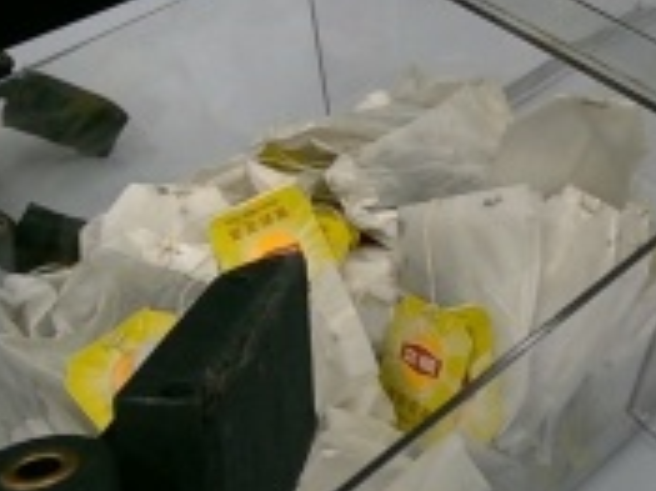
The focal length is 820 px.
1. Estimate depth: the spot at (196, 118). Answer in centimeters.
25.8 cm
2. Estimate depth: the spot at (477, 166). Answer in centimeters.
22.2 cm
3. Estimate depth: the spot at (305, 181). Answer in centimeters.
24.0 cm
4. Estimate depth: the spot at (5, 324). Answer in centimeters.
21.2 cm
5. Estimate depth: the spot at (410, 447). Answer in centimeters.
13.0 cm
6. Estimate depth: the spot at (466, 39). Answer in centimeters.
21.2 cm
